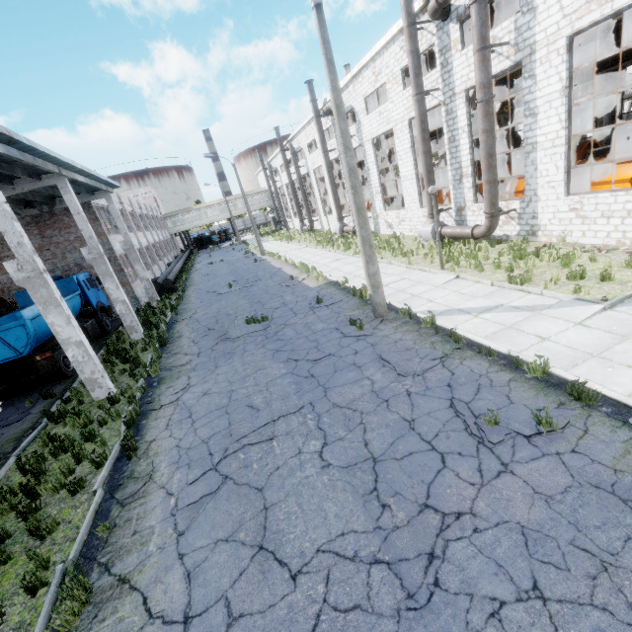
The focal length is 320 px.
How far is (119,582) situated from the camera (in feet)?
15.1

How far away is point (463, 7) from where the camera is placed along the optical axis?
13258mm

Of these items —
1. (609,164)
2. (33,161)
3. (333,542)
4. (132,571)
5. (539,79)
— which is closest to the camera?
(333,542)

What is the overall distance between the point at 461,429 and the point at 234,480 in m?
4.18

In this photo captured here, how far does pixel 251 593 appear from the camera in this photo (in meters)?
4.00

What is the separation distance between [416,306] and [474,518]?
745cm

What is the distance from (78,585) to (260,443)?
3.25 meters

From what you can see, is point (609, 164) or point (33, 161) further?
point (609, 164)

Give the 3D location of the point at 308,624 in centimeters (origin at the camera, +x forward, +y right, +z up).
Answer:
(356, -8, -348)

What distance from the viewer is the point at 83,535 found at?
213 inches

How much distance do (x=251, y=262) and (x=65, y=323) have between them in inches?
858

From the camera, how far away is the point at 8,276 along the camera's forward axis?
65.4ft

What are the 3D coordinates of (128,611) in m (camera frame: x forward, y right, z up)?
(4.19, -2.48, -3.92)

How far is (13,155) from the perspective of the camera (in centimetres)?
953

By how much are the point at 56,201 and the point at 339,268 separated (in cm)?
1755

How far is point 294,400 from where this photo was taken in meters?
7.62

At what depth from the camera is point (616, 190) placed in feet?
35.3

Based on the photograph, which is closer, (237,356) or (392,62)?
(237,356)

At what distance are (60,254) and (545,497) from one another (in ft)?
86.2

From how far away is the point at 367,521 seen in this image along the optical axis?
4.45 meters

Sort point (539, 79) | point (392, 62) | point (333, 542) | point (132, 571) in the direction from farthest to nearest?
point (392, 62) → point (539, 79) → point (132, 571) → point (333, 542)

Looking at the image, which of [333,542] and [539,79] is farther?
[539,79]

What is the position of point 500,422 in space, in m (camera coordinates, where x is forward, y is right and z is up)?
(5.34, 3.11, -1.80)
